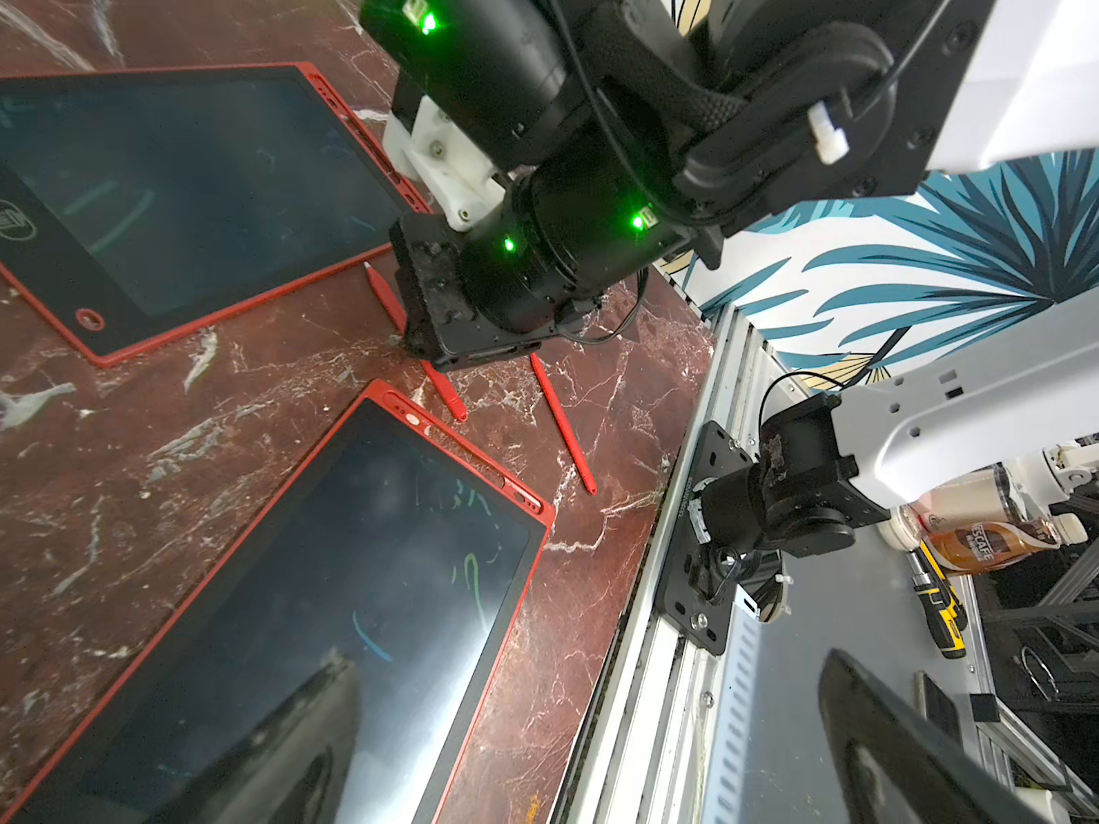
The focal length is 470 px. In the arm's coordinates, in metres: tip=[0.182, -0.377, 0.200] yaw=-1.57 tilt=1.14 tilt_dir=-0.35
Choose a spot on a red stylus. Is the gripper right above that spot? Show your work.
Red stylus: pixel (560, 414)
Where the gripper would land: (356, 696)
Gap right in the picture ≈ 0.105 m
Gap up in the picture ≈ 0.181 m
Picture right, in the arm's axes = (cos(yaw), sin(yaw)) = (cos(-1.57), sin(-1.57)) = (0.001, -1.000)
Picture up, in the arm's axes = (-sin(yaw), cos(yaw)) = (1.000, 0.001)
Move = gap right * picture right + gap up * picture up = 0.105 * (0.001, -1.000) + 0.181 * (1.000, 0.001) = (0.181, -0.105) m
Goal = tip + move = (0.182, -0.377) + (0.181, -0.105) = (0.363, -0.482) m
Distance to move = sqrt(0.181^2 + (-0.105)^2) = 0.209 m
Lined up (within 0.02 m)? 0.209 >= 0.02, so no
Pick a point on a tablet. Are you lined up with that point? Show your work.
Tablet: pixel (155, 198)
Where the gripper would land: (356, 696)
Gap right in the picture ≈ -0.157 m
Gap up in the picture ≈ 0.214 m
Picture right, in the arm's axes = (cos(yaw), sin(yaw)) = (cos(-1.57), sin(-1.57)) = (0.001, -1.000)
Picture up, in the arm's axes = (-sin(yaw), cos(yaw)) = (1.000, 0.001)
Move = gap right * picture right + gap up * picture up = -0.157 * (0.001, -1.000) + 0.214 * (1.000, 0.001) = (0.214, 0.157) m
Goal = tip + move = (0.182, -0.377) + (0.214, 0.157) = (0.396, -0.220) m
Distance to move = sqrt(0.214^2 + 0.157^2) = 0.265 m
Lined up (within 0.02 m)? 0.265 >= 0.02, so no
